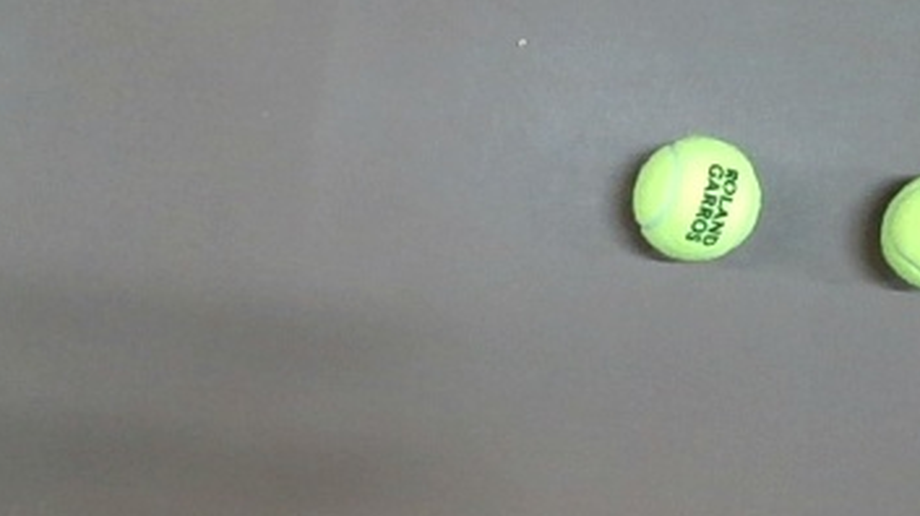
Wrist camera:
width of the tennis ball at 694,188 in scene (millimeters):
67
